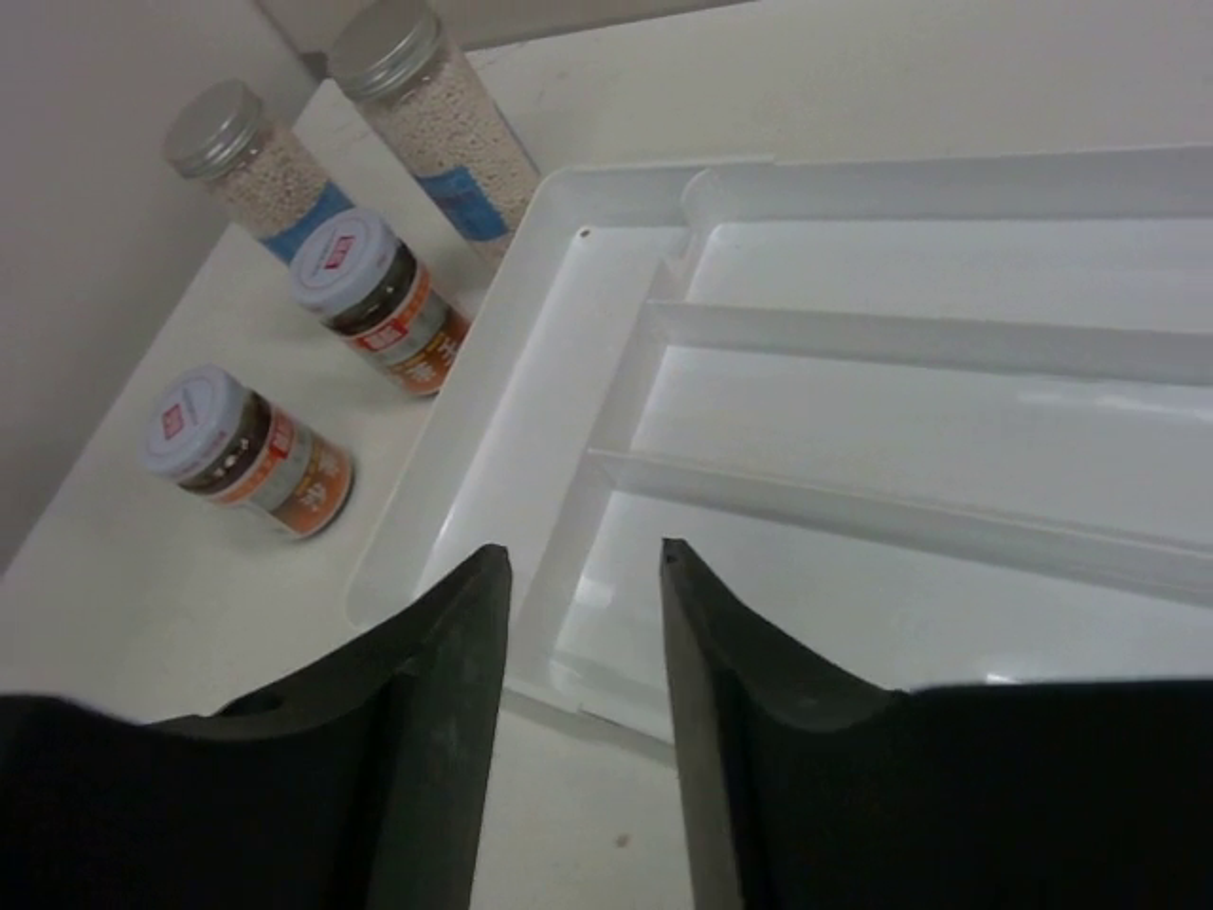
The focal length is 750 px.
the short jar at (224, 444) est. width ... 0.057m
closer: the blue-labelled jar at (224, 143) or the tray ... The tray
the short jar at (224, 444) distance from viewpoint ... 0.358m
object length the short jar at (224, 444) ... 0.105m
